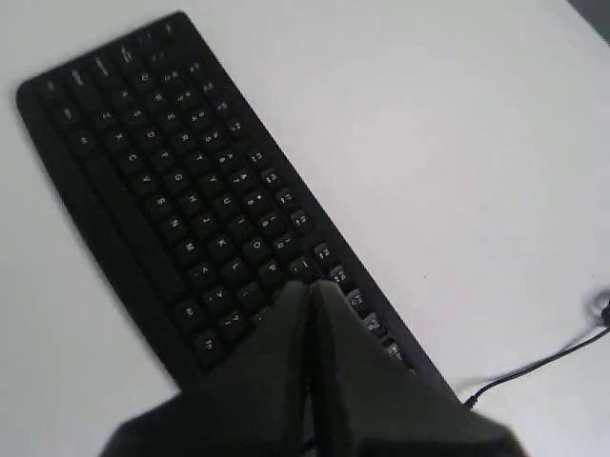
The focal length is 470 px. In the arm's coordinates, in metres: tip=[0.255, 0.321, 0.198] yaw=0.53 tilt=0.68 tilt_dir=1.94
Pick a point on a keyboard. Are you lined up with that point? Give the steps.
Keyboard: at (193, 213)
Spot straight below the gripper: (258, 352)
Gap right in the picture ≈ -0.049 m
Gap up in the picture ≈ 0.090 m
Picture right, in the arm's axes = (cos(yaw), sin(yaw)) = (cos(0.53), sin(0.53)) = (0.863, 0.506)
Picture up, in the arm's axes = (-sin(yaw), cos(yaw)) = (-0.506, 0.863)
Move = gap right · picture right + gap up · picture up = -0.049 · (0.863, 0.506) + 0.090 · (-0.506, 0.863) = (-0.088, 0.053) m
Target = tip + move = (0.255, 0.321) + (-0.088, 0.053) = (0.167, 0.374) m
Distance to move = √((-0.088)² + 0.053²) = 0.103 m
Lined up (within 0.02 m)? 0.103 ≥ 0.02, so no
